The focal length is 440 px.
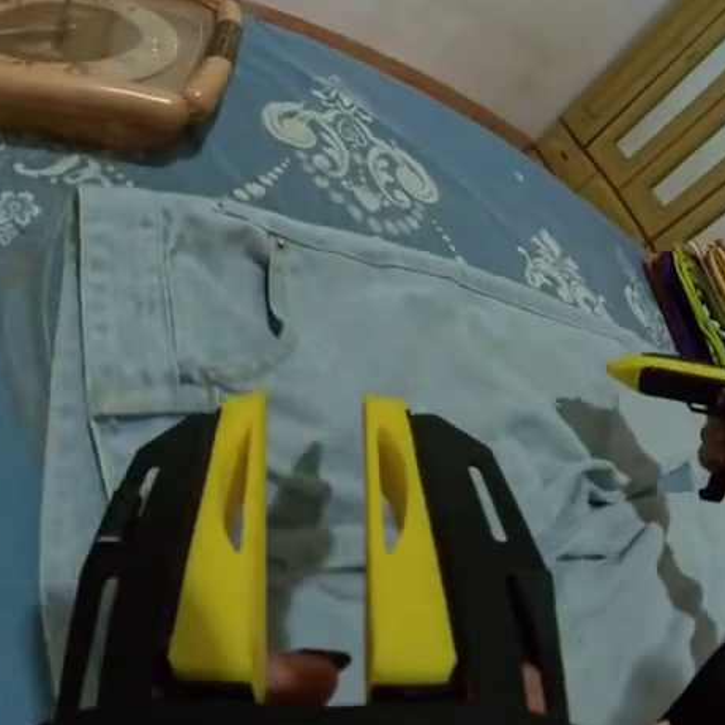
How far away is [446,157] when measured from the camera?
29.29 inches

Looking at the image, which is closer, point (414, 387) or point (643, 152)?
point (414, 387)

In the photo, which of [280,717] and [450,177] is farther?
[450,177]

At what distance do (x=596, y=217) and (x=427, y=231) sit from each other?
0.840m

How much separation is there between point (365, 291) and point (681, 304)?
107.8 cm

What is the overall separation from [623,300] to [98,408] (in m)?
1.042

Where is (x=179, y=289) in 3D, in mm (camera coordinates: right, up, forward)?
(-125, 53, 289)

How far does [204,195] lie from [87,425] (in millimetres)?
262

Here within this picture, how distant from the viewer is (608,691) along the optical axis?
350 mm

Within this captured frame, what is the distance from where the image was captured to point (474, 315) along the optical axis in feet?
1.710

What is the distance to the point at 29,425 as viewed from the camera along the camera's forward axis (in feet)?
0.739

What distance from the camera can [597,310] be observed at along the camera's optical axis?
0.806 metres

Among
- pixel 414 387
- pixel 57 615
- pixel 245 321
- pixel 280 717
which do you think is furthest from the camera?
pixel 414 387

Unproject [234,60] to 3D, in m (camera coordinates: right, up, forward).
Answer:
(-0.137, 0.357, 0.442)

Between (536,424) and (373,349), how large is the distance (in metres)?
0.221

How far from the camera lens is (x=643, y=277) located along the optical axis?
1163mm

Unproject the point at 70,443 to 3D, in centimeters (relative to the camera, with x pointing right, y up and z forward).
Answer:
(-18.2, -4.7, 23.5)

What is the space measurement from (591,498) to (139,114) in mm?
625

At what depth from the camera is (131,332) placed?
25.6 centimetres

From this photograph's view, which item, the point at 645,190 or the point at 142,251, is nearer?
the point at 142,251

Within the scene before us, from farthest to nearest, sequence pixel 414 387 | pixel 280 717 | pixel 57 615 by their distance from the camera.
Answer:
pixel 414 387 → pixel 57 615 → pixel 280 717

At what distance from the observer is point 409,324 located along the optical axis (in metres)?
0.443

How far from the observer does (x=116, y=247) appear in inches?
10.42
